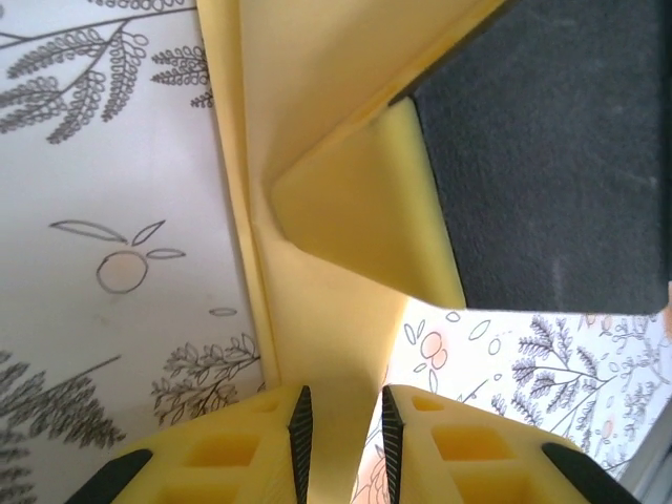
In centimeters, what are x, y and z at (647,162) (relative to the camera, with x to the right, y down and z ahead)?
(4.2, -1.2, 5.5)

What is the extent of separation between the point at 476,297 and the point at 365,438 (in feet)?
0.19

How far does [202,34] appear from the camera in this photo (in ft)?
0.27

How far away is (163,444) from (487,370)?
0.366 ft

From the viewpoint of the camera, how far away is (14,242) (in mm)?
67

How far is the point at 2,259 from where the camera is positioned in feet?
0.22

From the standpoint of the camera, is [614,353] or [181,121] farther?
[614,353]

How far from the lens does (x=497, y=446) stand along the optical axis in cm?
6.8

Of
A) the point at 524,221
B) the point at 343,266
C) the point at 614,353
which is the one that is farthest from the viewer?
the point at 614,353

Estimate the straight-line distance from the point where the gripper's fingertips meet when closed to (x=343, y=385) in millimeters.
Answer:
6

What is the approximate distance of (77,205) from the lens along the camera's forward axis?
0.07 m

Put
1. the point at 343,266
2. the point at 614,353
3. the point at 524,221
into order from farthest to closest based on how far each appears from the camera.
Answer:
the point at 614,353 > the point at 343,266 > the point at 524,221

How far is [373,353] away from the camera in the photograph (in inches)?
3.87

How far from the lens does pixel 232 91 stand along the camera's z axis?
0.08 m

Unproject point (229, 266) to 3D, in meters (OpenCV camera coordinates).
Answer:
(-0.024, 0.003, 0.088)

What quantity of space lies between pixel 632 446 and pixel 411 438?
0.23 metres

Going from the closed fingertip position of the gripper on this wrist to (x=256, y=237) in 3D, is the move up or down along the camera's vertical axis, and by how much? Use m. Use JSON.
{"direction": "up", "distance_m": 0.038}

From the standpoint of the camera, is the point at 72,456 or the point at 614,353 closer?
the point at 72,456

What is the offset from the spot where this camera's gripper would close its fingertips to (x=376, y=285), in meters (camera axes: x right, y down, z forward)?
(0.007, -0.027, 0.000)

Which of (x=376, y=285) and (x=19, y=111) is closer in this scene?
(x=19, y=111)

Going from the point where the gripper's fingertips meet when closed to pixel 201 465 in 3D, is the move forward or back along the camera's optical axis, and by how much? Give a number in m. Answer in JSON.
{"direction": "back", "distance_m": 0.027}

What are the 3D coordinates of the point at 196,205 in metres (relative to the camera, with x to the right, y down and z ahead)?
(-0.029, -0.010, 0.083)

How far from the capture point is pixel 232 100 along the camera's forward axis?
3.32 inches

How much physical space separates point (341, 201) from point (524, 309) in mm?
34

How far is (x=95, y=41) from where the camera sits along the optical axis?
7.1cm
